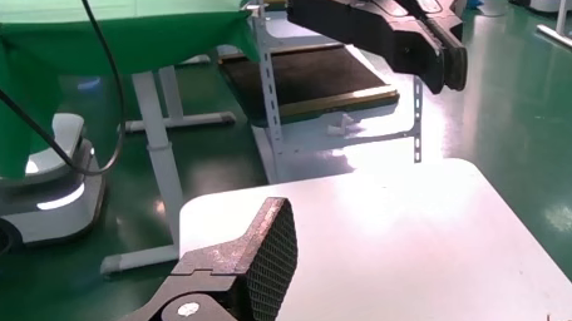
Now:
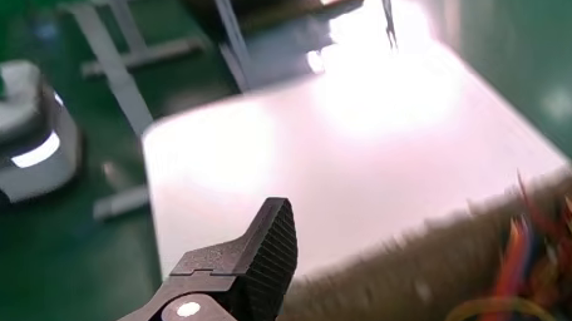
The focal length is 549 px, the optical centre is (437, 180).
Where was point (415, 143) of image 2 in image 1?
[436, 251]
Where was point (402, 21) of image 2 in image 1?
[427, 127]
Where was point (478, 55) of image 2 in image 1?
[492, 166]
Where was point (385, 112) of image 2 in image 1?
[410, 217]
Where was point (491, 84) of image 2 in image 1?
[503, 193]
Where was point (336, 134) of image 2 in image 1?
[362, 232]
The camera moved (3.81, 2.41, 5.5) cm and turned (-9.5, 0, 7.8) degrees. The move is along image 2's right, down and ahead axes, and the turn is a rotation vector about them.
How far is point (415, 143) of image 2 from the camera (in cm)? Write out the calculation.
Match in image 1: (436, 251)
Lens distortion: small
With the camera's turn undone = (436, 251) rotated by (9.5, 0, -7.8) degrees = (439, 159)
Disparity in x = 439 - 415 = 24 px
Pixels from centre = 439 - 437 = 2 px
Depth = (focal length · move right - pixels from centre · move ahead) / disparity = (549 · 3.81 - 2 · 5.5) / 24 = (2091.69 - 11) / 24 = 2080.69 / 24 = 86.7 cm
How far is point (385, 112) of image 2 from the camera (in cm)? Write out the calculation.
Match in image 1: (410, 217)
Lens distortion: small
With the camera's turn undone = (410, 217) rotated by (9.5, 0, -7.8) degrees = (409, 129)
Disparity in x = 409 - 385 = 24 px
Pixels from centre = 409 - 437 = -28 px
Depth = (focal length · move right - pixels from centre · move ahead) / disparity = (549 · 3.81 - (-28) · 5.5) / 24 = (2091.69 - (-154)) / 24 = 2245.69 / 24 = 93.6 cm
